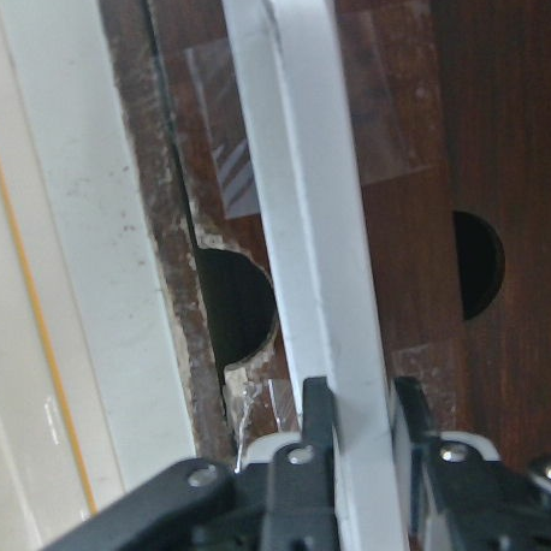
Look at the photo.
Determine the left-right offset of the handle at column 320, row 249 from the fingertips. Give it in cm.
Left 1.1 cm
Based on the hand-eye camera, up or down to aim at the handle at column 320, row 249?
Up
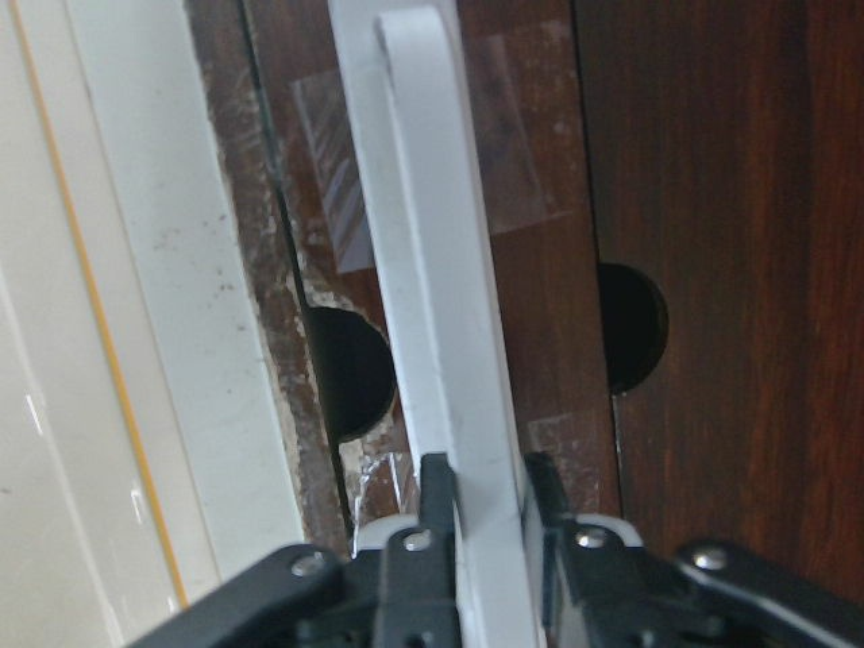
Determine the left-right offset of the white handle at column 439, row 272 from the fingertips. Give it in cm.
Left 1.2 cm
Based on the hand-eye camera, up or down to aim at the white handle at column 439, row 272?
Up
